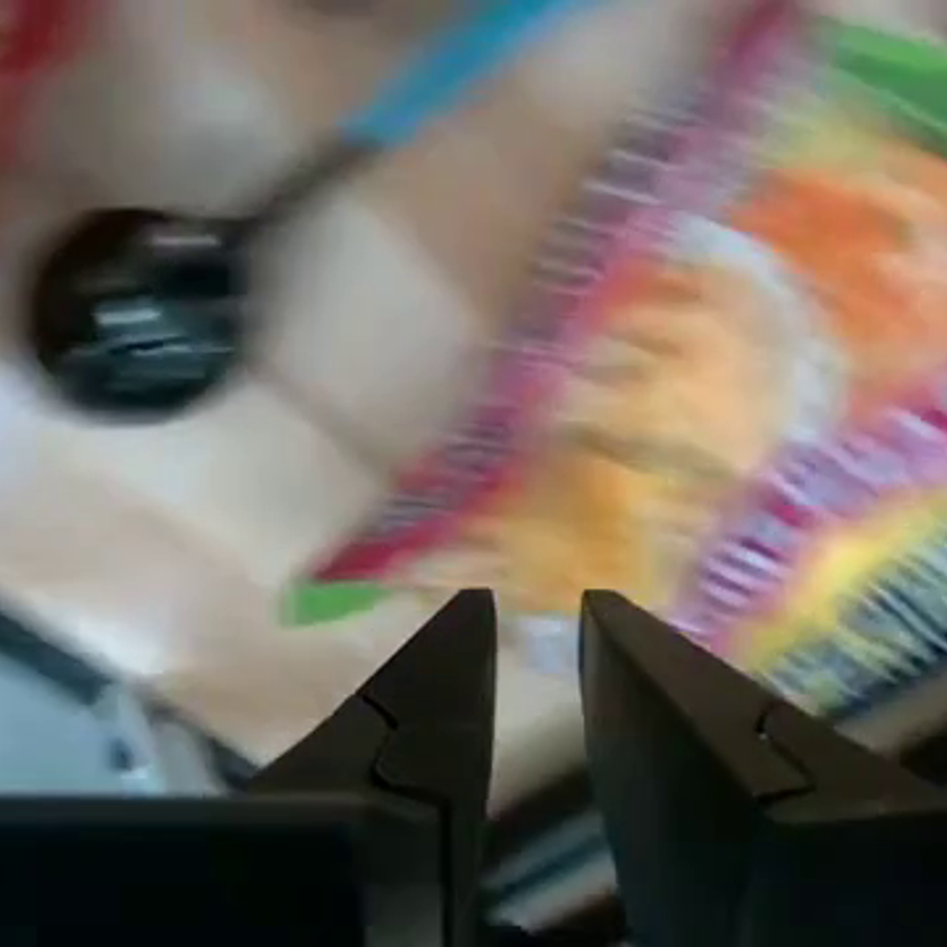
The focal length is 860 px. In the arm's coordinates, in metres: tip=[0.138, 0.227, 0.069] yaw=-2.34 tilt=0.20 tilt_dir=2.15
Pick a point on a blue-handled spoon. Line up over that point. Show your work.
Blue-handled spoon: pixel (156, 303)
Spot straight below the gripper: (528, 358)
Offset right in the picture ≈ -0.073 m
Offset up in the picture ≈ 0.014 m
Picture right, in the arm's axes = (cos(yaw), sin(yaw)) = (cos(-2.34), sin(-2.34)) = (-0.696, -0.718)
Picture up, in the arm's axes = (-sin(yaw), cos(yaw)) = (0.718, -0.696)
Move = offset right × picture right + offset up × picture up = -0.073 × (-0.696, -0.718) + 0.014 × (0.718, -0.696) = (0.061, 0.043) m
Goal = tip + move = (0.138, 0.227) + (0.061, 0.043) = (0.199, 0.270) m
Distance to move = √(0.061² + 0.043²) = 0.075 m
Lined up before the move (within 0.02 m)? 0.075 ≥ 0.02, so no
